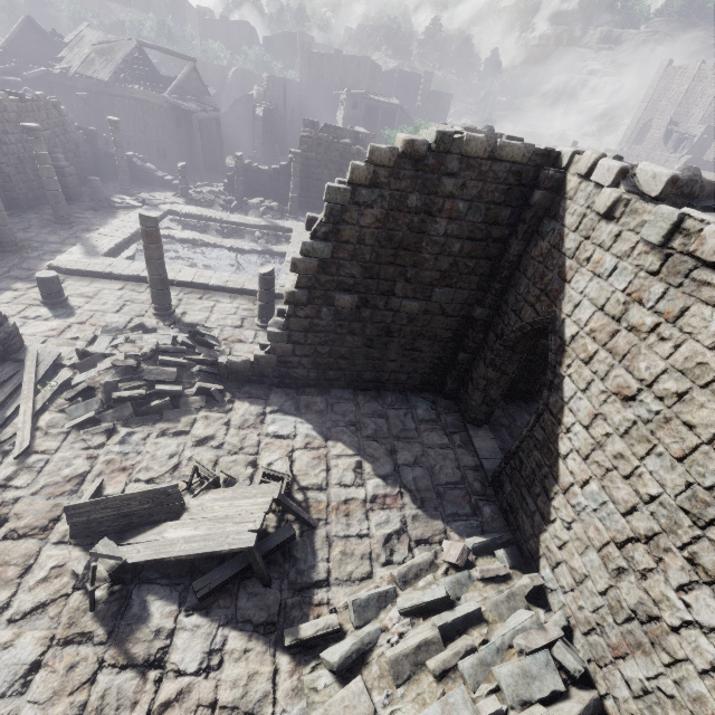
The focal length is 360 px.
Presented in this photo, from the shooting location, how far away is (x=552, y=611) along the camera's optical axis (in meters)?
6.44

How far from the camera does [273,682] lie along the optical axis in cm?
538

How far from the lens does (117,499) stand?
6535 mm

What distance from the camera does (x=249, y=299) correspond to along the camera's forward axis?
1426cm

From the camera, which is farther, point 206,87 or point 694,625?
point 206,87

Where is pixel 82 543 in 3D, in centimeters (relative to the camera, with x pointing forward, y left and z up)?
(635, 489, -330)

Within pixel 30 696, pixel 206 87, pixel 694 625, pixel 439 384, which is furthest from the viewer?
pixel 206 87

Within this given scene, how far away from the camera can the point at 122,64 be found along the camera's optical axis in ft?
94.9

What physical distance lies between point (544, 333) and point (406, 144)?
4.80 m

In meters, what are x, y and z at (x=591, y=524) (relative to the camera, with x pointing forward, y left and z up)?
(5.80, -3.80, -2.71)

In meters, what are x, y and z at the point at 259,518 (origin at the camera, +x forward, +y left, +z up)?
(6.27, 1.71, -2.83)

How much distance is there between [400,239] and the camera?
8258 millimetres

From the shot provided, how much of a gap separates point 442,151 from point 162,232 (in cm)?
1690

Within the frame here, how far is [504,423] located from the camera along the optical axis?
10.7 metres

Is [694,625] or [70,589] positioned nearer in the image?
[694,625]

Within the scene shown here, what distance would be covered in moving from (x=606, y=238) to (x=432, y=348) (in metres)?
5.02

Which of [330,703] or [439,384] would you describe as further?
[439,384]

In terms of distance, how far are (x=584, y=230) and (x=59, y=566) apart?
427 inches

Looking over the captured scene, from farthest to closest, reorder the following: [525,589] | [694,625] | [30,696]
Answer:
1. [525,589]
2. [30,696]
3. [694,625]

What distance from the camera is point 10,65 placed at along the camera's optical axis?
89.2 ft

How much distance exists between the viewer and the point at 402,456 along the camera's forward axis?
9156 mm

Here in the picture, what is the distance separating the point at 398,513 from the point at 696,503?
5.07 meters

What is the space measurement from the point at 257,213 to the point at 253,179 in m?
4.38
